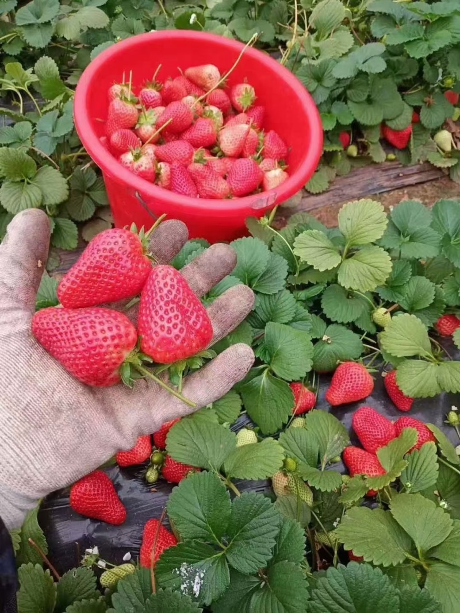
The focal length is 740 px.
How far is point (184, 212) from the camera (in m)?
0.66
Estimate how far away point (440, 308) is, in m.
0.66
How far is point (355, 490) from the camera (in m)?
0.53
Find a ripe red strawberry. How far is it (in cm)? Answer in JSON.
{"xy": [85, 342], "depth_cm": 48.3}
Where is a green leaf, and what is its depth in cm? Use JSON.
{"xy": [251, 532], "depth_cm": 47.4}
